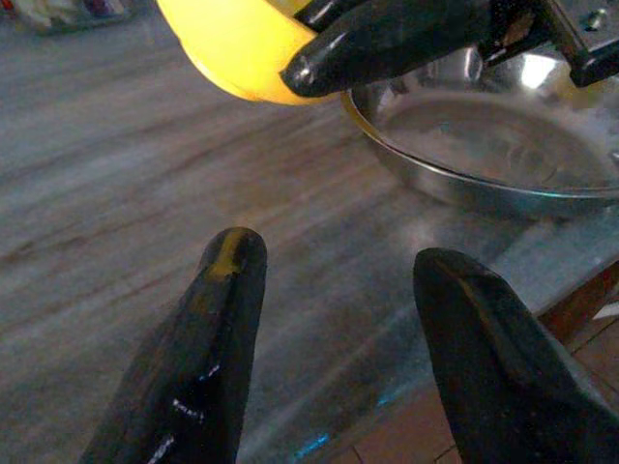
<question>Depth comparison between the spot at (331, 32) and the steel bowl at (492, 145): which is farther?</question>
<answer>steel bowl at (492, 145)</answer>
